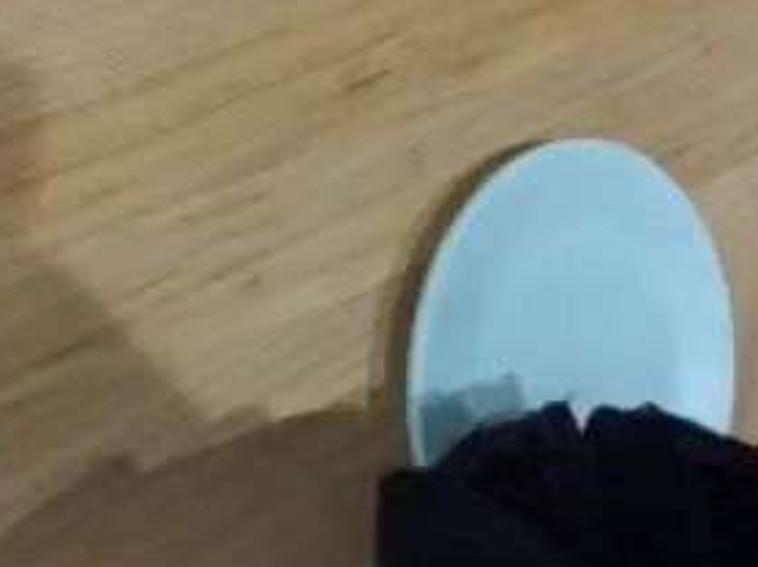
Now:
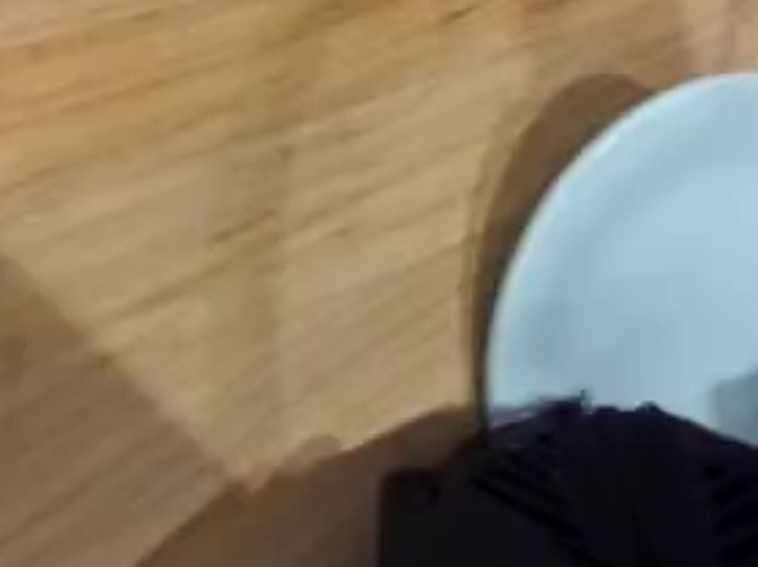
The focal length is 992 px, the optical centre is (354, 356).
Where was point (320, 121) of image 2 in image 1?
[223, 189]
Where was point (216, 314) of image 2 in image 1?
[125, 362]
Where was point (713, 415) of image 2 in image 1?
hidden
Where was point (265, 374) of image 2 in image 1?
[176, 412]
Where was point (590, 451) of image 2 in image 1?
on the gripper
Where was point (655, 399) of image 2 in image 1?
hidden
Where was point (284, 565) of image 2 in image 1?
out of view
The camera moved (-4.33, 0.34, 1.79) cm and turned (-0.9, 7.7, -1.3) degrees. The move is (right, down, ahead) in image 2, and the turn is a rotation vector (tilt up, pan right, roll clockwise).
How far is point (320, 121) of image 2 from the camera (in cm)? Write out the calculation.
In image 1: (223, 189)
Lens distortion: small
Corrected for the turn = (223, 189) rotated by (0.9, -7.7, 1.3) degrees = (88, 164)
Parallax in x = 88 - 320 = -232 px
Pixels from centre = 88 - 354 = -266 px
Depth = (focal length * move right - pixels from centre * move ahead) / parallax = (992 * (-4.33) - (-266) * 1.79) / (-232) = (-4295.36 - (-476.14)) / (-232) = -3819.22 / (-232) = 16.5 cm
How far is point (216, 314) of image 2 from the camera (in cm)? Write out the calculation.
In image 1: (125, 362)
Lens distortion: small
Corrected for the turn = (125, 362) rotated by (0.9, -7.7, 1.3) degrees = (-21, 339)
Parallax in x = -21 - 216 = -237 px
Pixels from centre = -21 - 354 = -375 px
Depth = (focal length * move right - pixels from centre * move ahead) / parallax = (992 * (-4.33) - (-375) * 1.79) / (-237) = (-4295.36 - (-671.25)) / (-237) = -3624.11 / (-237) = 15.3 cm
